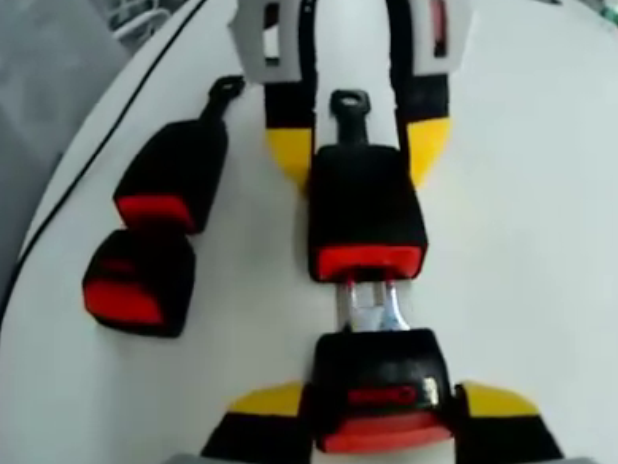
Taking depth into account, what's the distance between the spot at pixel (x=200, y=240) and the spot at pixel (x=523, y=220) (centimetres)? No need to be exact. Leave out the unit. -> 19
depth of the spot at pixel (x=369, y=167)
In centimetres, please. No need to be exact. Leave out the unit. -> 16
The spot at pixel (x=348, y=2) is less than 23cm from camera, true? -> No
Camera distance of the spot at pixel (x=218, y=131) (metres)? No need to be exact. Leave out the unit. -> 0.19
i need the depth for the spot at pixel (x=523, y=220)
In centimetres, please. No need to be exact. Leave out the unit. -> 17
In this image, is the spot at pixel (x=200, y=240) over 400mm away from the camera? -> No
